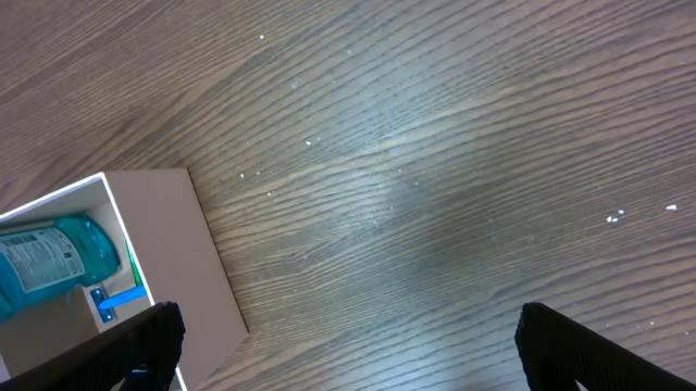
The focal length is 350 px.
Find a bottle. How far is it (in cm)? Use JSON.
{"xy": [59, 255], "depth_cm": 33.5}
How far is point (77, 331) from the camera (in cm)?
38.2
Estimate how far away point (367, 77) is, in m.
0.318
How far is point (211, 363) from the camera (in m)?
0.301
